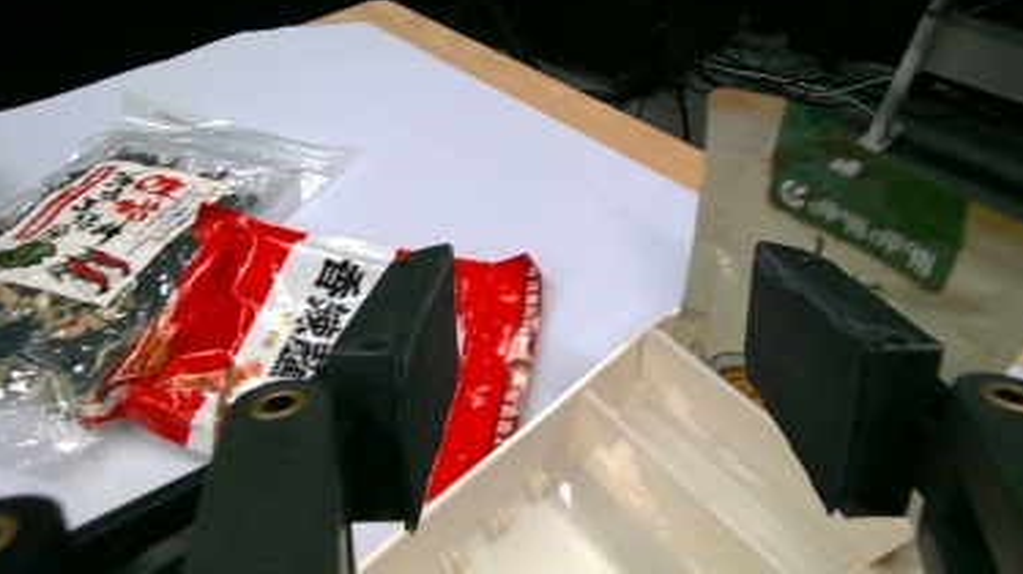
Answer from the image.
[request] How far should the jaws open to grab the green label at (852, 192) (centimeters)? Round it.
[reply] 3 cm
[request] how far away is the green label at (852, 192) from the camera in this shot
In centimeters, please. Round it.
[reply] 21 cm
